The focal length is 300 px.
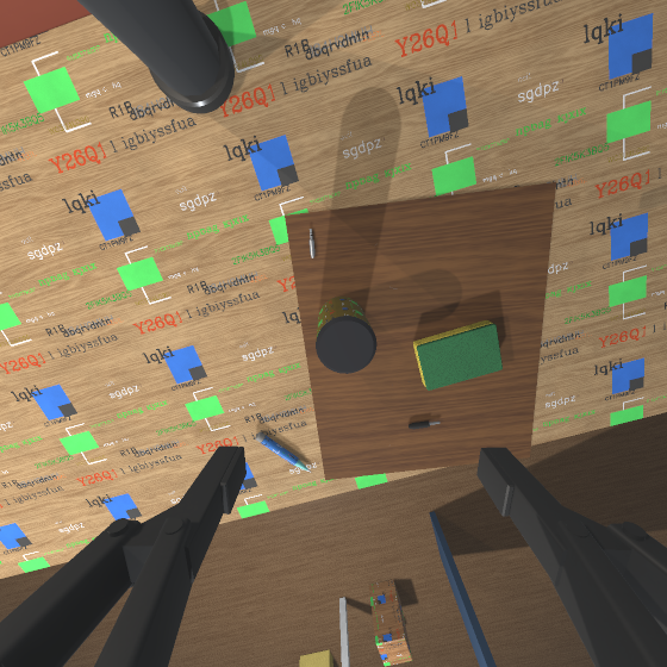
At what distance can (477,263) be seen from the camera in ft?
1.369

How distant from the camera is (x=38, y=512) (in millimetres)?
530

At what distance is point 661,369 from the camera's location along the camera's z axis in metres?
0.475

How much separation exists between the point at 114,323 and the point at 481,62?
57.9 cm

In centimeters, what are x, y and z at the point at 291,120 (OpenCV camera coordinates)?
(-5.1, -25.7, 36.3)

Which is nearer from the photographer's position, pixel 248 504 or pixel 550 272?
pixel 550 272

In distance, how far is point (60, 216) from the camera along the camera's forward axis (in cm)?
38.9

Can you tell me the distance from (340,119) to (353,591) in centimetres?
246.1

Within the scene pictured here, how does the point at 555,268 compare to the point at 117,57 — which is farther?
the point at 555,268

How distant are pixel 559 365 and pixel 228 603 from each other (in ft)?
8.028

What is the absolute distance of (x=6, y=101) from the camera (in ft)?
1.152

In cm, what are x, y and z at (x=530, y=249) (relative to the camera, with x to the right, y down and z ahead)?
(27.1, -11.6, 41.3)

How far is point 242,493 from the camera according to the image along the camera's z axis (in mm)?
528

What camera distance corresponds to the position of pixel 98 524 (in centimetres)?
54.1

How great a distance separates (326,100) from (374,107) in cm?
5.8

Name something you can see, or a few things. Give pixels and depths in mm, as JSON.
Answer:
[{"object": "can", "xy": [344, 336], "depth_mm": 316}, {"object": "sponge", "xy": [459, 355], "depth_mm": 431}, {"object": "plug", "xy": [311, 244], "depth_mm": 398}, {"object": "marker", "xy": [280, 450], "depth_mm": 488}]

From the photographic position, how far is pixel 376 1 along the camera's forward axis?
0.332 metres

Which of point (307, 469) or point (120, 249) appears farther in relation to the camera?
point (307, 469)
